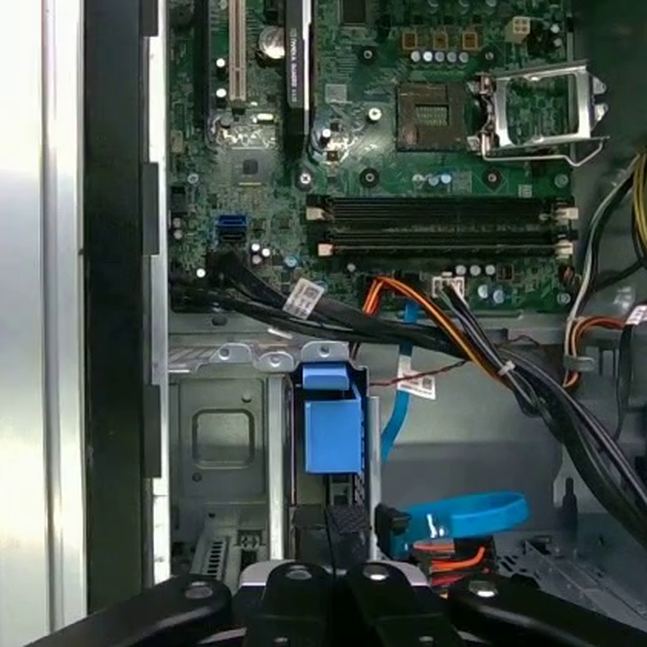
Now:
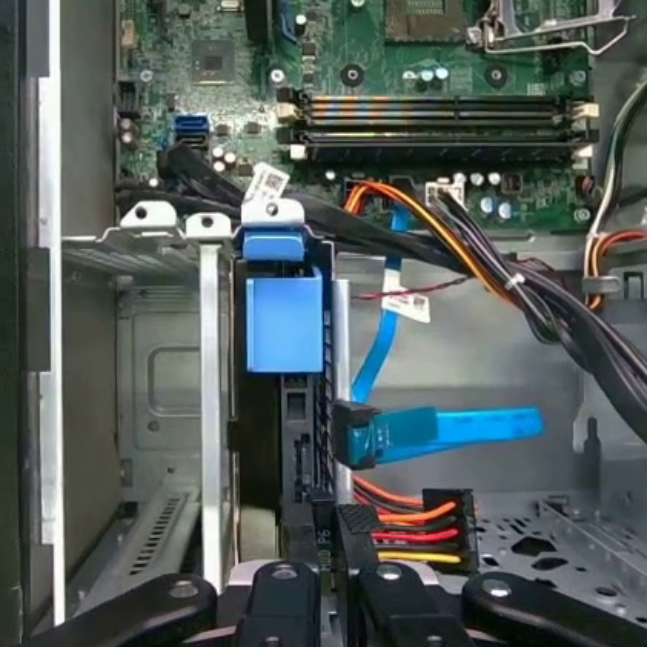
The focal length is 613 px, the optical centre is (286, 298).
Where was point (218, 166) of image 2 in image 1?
[256, 259]
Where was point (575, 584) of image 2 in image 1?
hidden
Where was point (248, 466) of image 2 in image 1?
[303, 541]
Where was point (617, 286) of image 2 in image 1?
[591, 365]
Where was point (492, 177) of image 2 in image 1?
[488, 268]
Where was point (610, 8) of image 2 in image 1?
[588, 128]
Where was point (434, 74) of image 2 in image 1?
[439, 179]
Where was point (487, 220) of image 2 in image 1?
[484, 303]
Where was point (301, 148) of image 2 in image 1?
[328, 247]
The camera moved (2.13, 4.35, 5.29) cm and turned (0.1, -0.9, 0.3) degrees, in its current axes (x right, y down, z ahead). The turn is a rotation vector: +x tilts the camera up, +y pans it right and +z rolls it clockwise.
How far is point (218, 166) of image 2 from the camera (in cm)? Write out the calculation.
Same point in image 1: (256, 259)
Lens distortion: small
Corrected for the turn = (256, 259) rotated by (-0.1, 0.9, -0.3) degrees = (265, 260)
Disparity in y = 260 − 166 = 94 px
Pixels from centre = 260 − 298 = -38 px
Depth = (focal length × move down − pixels from centre × move ahead) ÷ disparity = (613 × 4.35 − (-38) × 5.29) ÷ 94 = (2666.55 − (-201.02)) ÷ 94 = 2867.57 ÷ 94 = 30.5 cm
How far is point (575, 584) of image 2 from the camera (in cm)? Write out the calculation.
Same point in image 1: hidden, so can't triangulate
Estimated depth ≈ 24.1 cm
